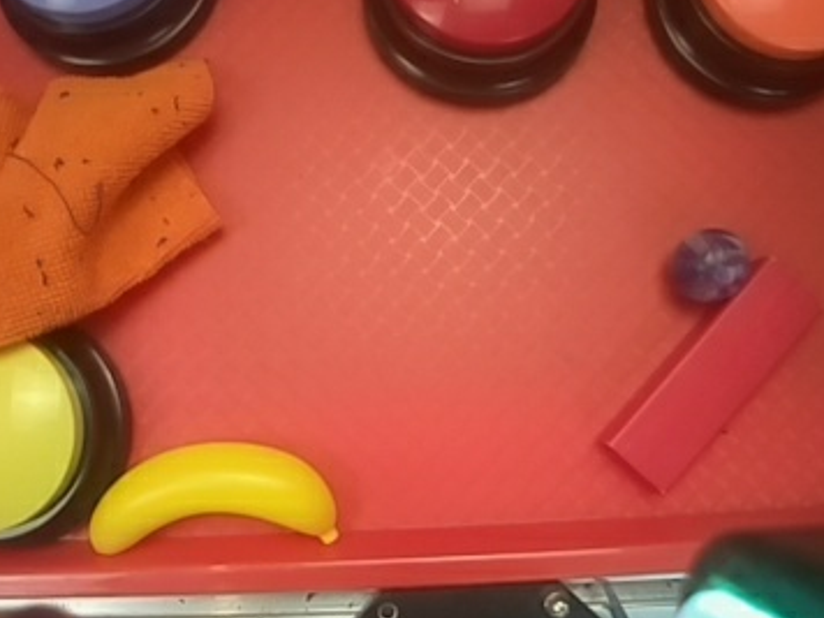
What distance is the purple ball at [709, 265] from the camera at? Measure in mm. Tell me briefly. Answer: From the lens, the purple ball at [709, 265] is about 259mm away.
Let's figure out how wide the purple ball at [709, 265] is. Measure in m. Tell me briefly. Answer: The true width of the purple ball at [709, 265] is 0.03m.
